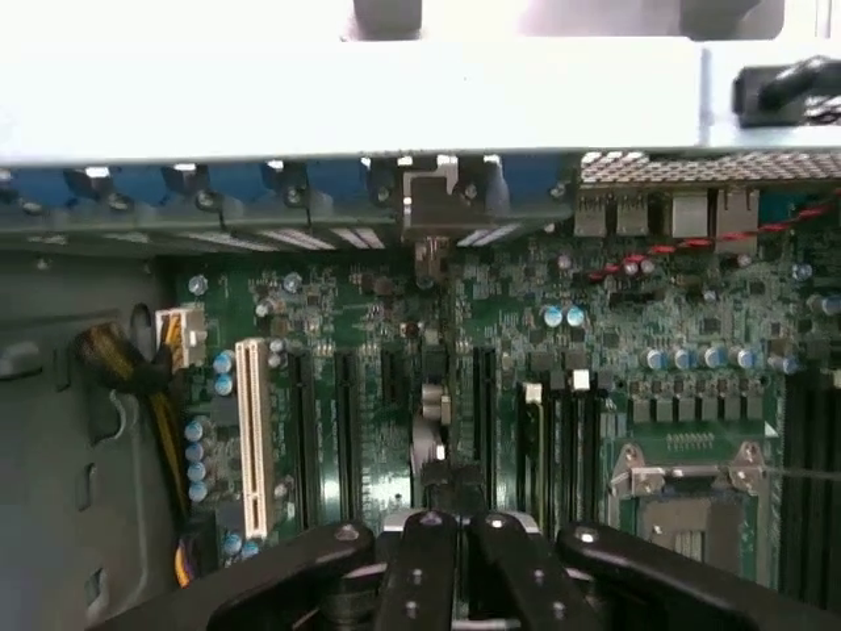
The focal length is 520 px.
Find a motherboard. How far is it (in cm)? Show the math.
Pixel: (602, 368)
Edge pixels: (184, 390), (785, 390)
Apparent span = 785 - 184 = 601 px
True span ≈ 27.5 cm
Distance = focal length × true span / apparent span = 520 × 27.5 / 601 = 23.8 cm
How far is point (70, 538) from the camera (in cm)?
16.7
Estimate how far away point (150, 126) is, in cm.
7.8
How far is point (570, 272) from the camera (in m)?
0.231
